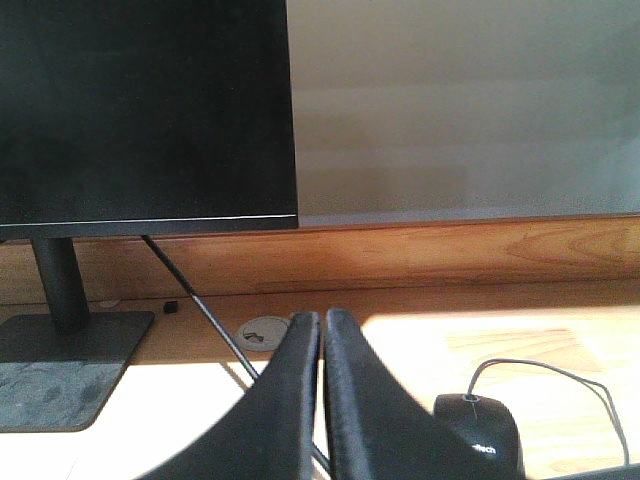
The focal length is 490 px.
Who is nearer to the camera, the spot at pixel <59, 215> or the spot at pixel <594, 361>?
The spot at pixel <59, 215>

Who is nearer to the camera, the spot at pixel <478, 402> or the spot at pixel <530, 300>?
The spot at pixel <478, 402>

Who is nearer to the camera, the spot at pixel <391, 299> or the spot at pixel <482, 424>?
The spot at pixel <482, 424>

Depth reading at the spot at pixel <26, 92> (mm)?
371 mm

